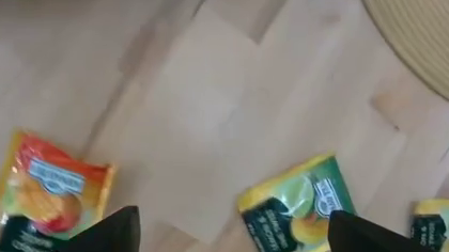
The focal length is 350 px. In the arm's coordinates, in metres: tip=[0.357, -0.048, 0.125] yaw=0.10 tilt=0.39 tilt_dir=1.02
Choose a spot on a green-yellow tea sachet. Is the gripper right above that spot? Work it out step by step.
Green-yellow tea sachet: pixel (287, 206)
Spot straight below the gripper: (180, 186)
Error right in the image ≈ 0.073 m
Error up in the image ≈ -0.015 m
Image right, in the arm's axes = (cos(yaw), sin(yaw)) = (cos(0.10), sin(0.10)) = (0.995, 0.100)
Image up, in the arm's axes = (-sin(yaw), cos(yaw)) = (-0.100, 0.995)
Move = error right · image right + error up · image up = 0.073 · (0.995, 0.100) + (-0.015) · (-0.100, 0.995) = (0.074, -0.008) m
Target = tip + move = (0.357, -0.048) + (0.074, -0.008) = (0.431, -0.056) m
Distance to move = √(0.074² + (-0.008)²) = 0.074 m
Lined up (within 0.02 m)? 0.074 ≥ 0.02, so no
